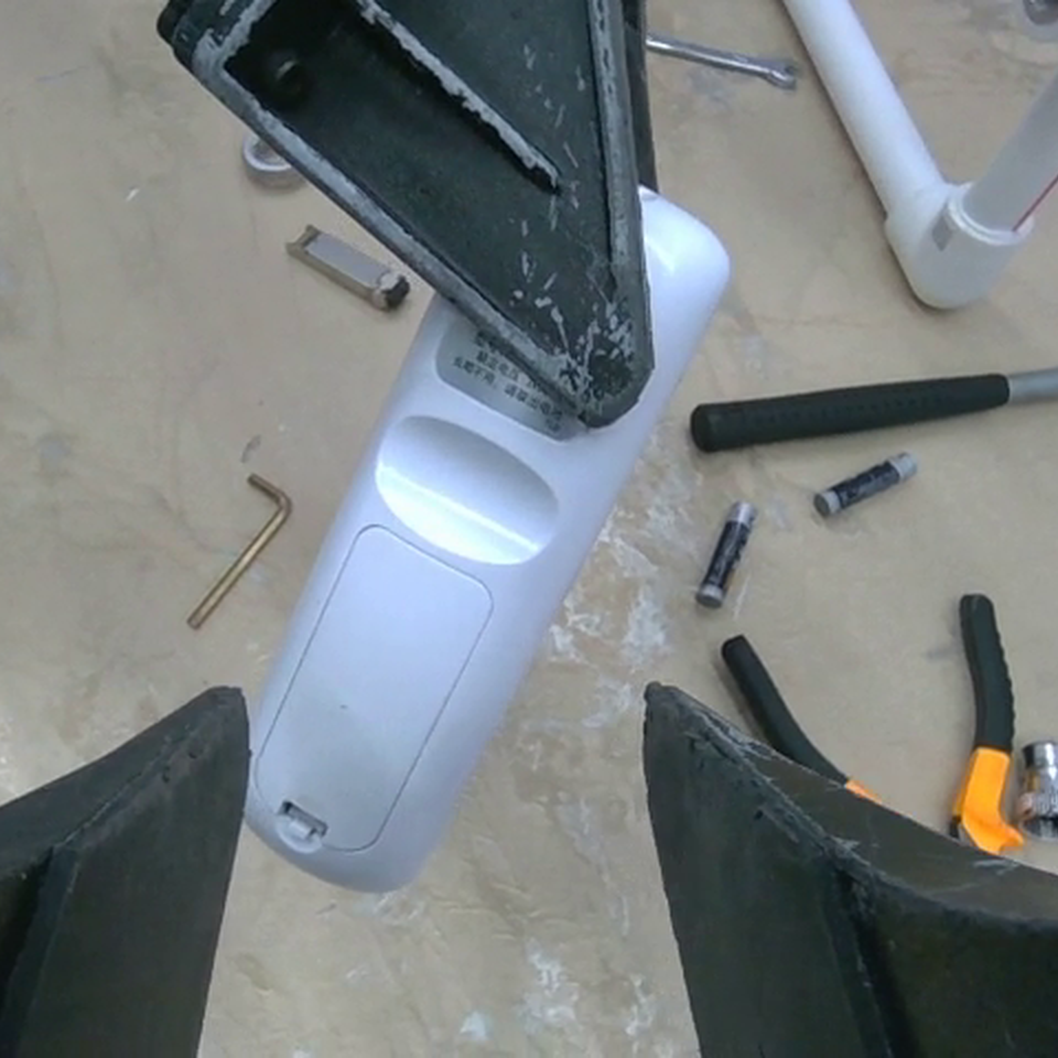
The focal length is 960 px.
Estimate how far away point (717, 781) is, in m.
0.11
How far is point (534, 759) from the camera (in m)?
0.33
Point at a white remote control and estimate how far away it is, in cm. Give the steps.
Pixel: (490, 474)
Opposite edges: (360, 469), (571, 579)
Size in the image = sqrt((571 - 360)^2 + (579 - 469)^2) = 238 px
Physical size ≈ 4.2 cm
Depth = focal length * physical size / size in the image = 960 * 4.2 / 238 = 16.9 cm
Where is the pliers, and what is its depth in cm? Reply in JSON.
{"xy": [995, 688], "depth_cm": 33.0}
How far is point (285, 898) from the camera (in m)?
0.31
